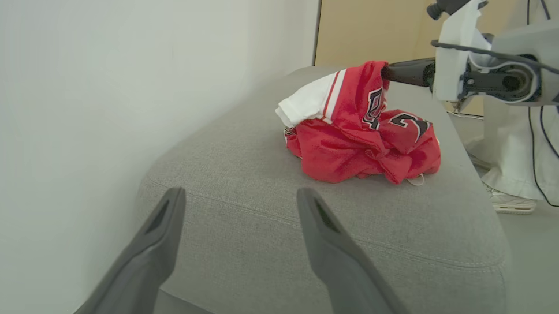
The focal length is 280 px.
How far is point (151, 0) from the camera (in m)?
0.521
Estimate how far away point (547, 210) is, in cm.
89.8
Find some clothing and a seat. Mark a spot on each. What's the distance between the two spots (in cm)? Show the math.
Clothing: pixel (363, 141), depth ≈ 34.7 cm
Seat: pixel (281, 221), depth ≈ 36.1 cm
Difference in the image plane ≈ 14.3 cm
Depth difference = 36.1 - 34.7 = 1.4 cm
Straight-line distance = sqrt(difference in the image plane^2 + depth difference^2) = sqrt(14.3^2 + 1.4^2) = 14.4 cm
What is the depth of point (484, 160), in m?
0.943
